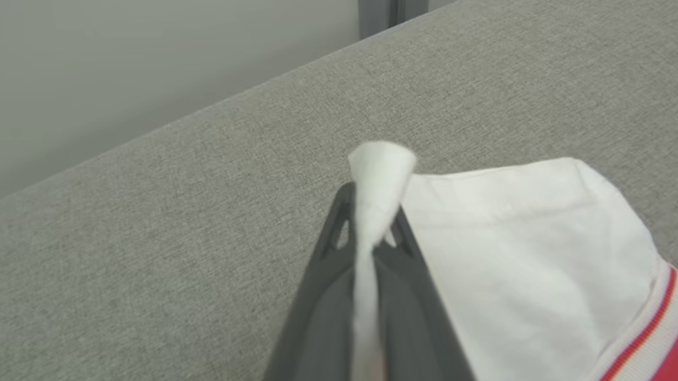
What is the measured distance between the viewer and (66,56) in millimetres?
445

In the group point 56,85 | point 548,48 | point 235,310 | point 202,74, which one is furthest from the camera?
point 202,74

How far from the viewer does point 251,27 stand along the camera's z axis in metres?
0.503

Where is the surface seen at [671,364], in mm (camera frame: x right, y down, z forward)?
(115, 61, 133)

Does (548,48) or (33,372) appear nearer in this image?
(33,372)

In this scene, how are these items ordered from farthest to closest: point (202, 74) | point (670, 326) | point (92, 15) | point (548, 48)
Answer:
point (202, 74)
point (92, 15)
point (548, 48)
point (670, 326)

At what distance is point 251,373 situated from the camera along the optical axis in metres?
0.164

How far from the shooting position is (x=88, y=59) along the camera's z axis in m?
0.458

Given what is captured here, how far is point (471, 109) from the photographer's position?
210mm

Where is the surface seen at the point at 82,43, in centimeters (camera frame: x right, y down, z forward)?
(-26.8, -15.4, 44.0)

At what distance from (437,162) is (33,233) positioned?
206 millimetres

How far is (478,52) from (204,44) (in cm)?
37.1

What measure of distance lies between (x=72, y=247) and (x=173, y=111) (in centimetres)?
38.3

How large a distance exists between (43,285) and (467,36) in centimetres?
26.1

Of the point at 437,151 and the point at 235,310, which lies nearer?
the point at 235,310

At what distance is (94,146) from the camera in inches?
21.74

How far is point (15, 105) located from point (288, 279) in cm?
46.0

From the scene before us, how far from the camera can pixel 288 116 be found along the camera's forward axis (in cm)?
23.2

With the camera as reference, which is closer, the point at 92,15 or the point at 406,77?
the point at 406,77

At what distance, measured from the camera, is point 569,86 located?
0.207 m

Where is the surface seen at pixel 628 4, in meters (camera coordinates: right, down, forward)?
(0.183, -0.118, 0.236)

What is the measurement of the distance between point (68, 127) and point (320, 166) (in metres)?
0.446

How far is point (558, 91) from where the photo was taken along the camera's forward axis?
8.13 inches
